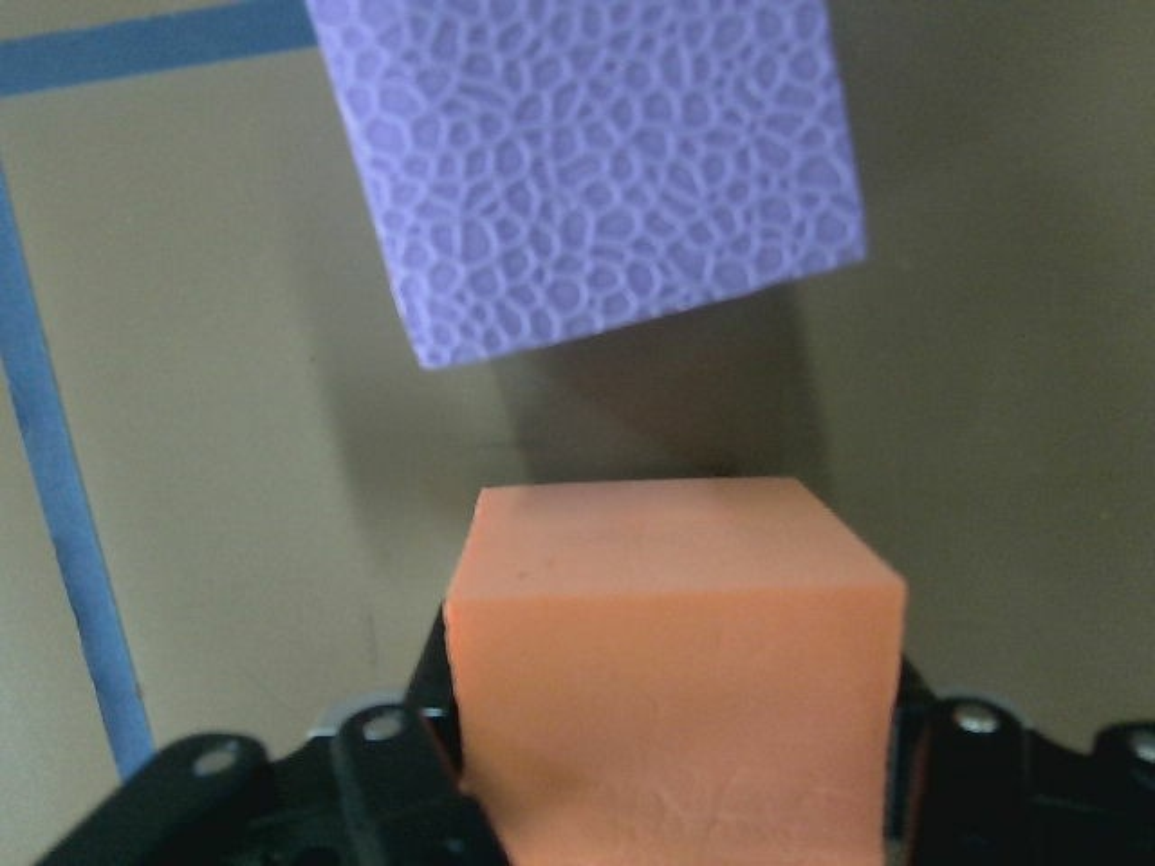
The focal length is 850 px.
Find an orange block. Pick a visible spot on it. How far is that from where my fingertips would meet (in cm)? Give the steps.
Where the fingertips would meet: at (653, 634), depth ≈ 15.9 cm
Orange block: at (675, 648), depth ≈ 11.7 cm
Forward = object depth - fingertip depth = 11.7 - 15.9 = -4.2 cm
Right of the fingertips ≈ 0.0 cm
Down from the fingertips ≈ -0.8 cm
Distance = √(forward² + right² + down²) = √((-4.2)² + 0.0² + (-0.8)²) = 4.3 cm
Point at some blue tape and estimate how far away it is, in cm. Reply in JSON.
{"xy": [38, 406], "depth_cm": 17.6}
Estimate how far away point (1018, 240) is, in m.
0.17
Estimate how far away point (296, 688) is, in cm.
18.9
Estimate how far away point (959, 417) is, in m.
0.17
